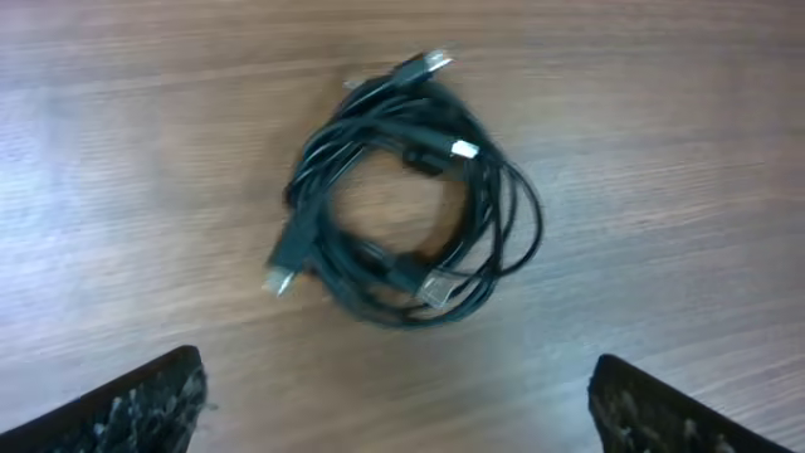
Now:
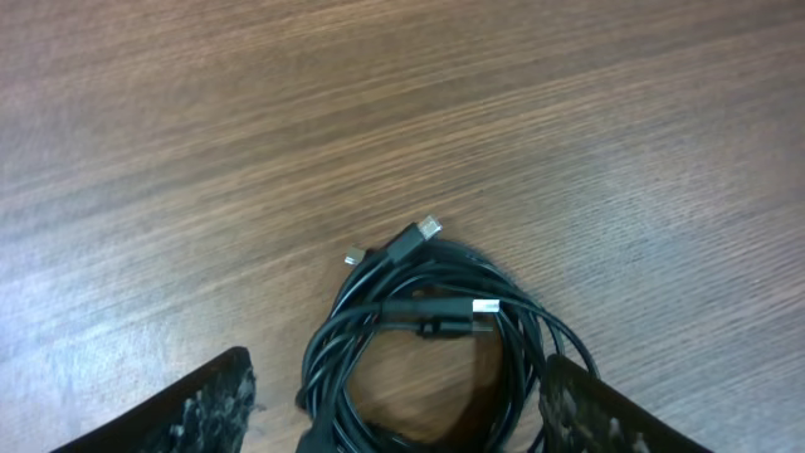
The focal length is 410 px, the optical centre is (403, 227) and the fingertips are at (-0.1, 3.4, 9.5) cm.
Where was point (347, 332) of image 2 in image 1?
[343, 139]
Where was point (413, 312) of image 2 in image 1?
[403, 136]
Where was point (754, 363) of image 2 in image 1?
[648, 256]
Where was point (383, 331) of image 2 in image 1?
[372, 149]
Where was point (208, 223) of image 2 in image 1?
[216, 10]
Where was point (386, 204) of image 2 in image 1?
[391, 43]
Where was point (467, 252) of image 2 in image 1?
[457, 102]
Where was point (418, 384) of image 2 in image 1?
[389, 211]
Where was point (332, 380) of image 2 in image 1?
[322, 180]
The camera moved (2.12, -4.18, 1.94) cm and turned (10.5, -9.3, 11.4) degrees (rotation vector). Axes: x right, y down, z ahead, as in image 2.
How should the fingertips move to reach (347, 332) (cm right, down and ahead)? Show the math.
Match in image 1: (343, 139)
Lens distortion: small
Without the rotation = (343, 139) rotated by (-10.5, 9.3, -11.4) degrees = (402, 222)
Disparity in y = 222 − 332 = -110 px
Pixels from centre = 222 − 227 = -5 px
Depth = (focal length × move down − pixels from centre × move ahead) / disparity = (410 × (-4.18) − (-5) × 1.94) / (-110) = (-1713.8 − (-9.7)) / (-110) = -1704.1 / (-110) = 15.5 cm
Right of the camera = (x − centre x) × depth / focal length = (347 − 403) × 15.5 / 410 = -2.1 cm
Down from the camera = (y − centre y) × depth / focal length = (332 − 227) × 15.5 / 410 = 4.0 cm
From the fingertips = (right, down, depth) − fingertips = (-2.1, 4.0, 15.5) − (-0.1, 3.4, 9.5) = (-2.0, 0.6, 6.0) cm
Is that point where the fingertips would close? no
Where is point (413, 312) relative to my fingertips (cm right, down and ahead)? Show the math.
Match in image 1: (403, 136)
Lens distortion: small
Without the rotation = (403, 136) rotated by (-10.5, 9.3, -11.4) degrees = (459, 207)
Disparity in y = 207 − 312 = -105 px
Pixels from centre = 207 − 227 = -20 px
Depth = (focal length × move down − pixels from centre × move ahead) / disparity = (410 × (-4.18) − (-20) × 1.94) / (-105) = (-1713.8 − (-38.8)) / (-105) = -1675 / (-105) = 16.0 cm
Right of the camera = (x − centre x) × depth / focal length = (413 − 403) × 16.0 / 410 = 0.4 cm
Down from the camera = (y − centre y) × depth / focal length = (312 − 227) × 16.0 / 410 = 3.3 cm
From the fingertips = (right, down, depth) − fingertips = (0.4, 3.3, 16.0) − (-0.1, 3.4, 9.5) = (0.5, -0.1, 6.5) cm
Is that point where the fingertips would close? no
